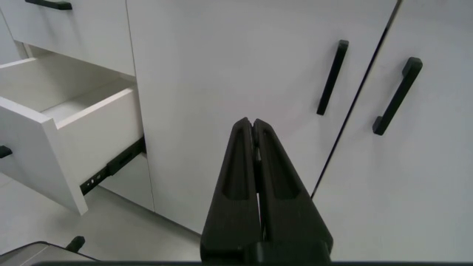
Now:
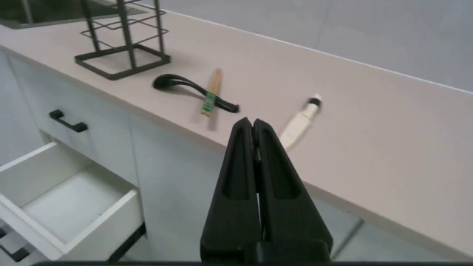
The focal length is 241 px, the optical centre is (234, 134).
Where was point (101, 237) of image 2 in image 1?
[95, 129]
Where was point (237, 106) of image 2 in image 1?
out of view
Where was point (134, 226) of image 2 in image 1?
[132, 135]
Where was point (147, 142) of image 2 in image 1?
out of view
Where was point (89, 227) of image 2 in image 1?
[79, 111]
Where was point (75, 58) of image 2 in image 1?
out of view
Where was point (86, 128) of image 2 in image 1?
[69, 7]
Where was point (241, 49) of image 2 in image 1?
out of view
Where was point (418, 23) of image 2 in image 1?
out of view
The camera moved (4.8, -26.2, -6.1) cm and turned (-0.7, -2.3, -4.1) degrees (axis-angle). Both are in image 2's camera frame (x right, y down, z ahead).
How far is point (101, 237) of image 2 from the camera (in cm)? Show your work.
In image 1: (95, 129)
Lens distortion: small
With the camera's turn undone = (95, 129) rotated by (0.7, 2.3, 4.1) degrees = (108, 117)
Shift in y = 117 - 237 = -120 px
Pixels from centre = 117 - 134 = -17 px
Depth = (focal length * move down - pixels from centre * move ahead) / shift = (241 * (-26.2) - (-17) * (-6.1)) / (-120) = (-6314.2 - 103.7) / (-120) = -6417.9 / (-120) = 53.5 cm
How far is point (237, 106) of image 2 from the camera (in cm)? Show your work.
In image 1: out of view, so can't triangulate
Depth by eye ≈ 40.3 cm
